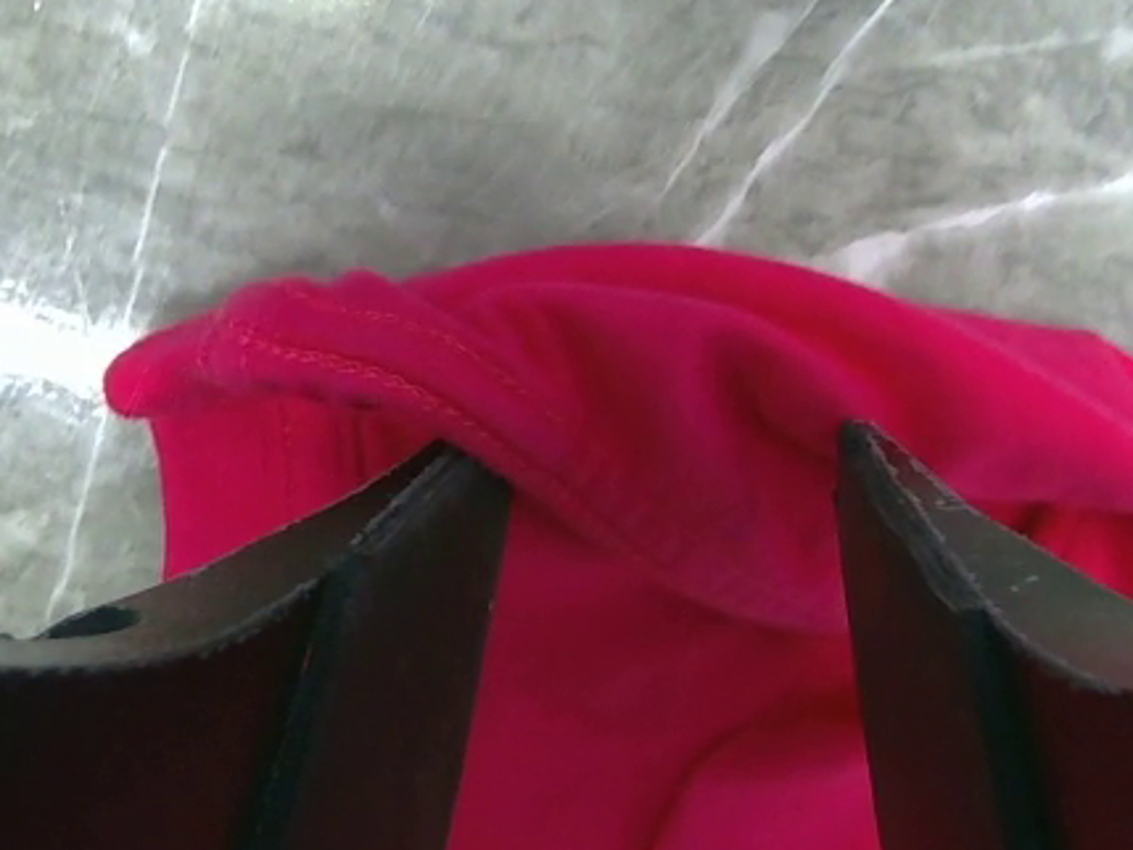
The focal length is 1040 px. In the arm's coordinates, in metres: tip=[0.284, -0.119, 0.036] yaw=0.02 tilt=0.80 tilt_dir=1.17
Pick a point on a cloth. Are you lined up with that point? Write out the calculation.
Cloth: at (666, 785)
Going straight down, the gripper lands at: (655, 426)
Error right in the picture ~ 0.007 m
Error up in the picture ~ -0.070 m
Picture right, in the arm's axes = (cos(yaw), sin(yaw)) = (cos(0.02), sin(0.02)) = (1.000, 0.020)
Picture up, in the arm's axes = (-sin(yaw), cos(yaw)) = (-0.020, 1.000)
Move = error right * picture right + error up * picture up = 0.007 * (1.000, 0.020) + (-0.070) * (-0.020, 1.000) = (0.008, -0.070) m
New position = tip + move = (0.284, -0.119) + (0.008, -0.070) = (0.292, -0.189) m
Length of the move = sqrt(0.008**2 + (-0.070)**2) = 0.070 m
Lined up (within 0.02 m)? 0.070 >= 0.02, so no
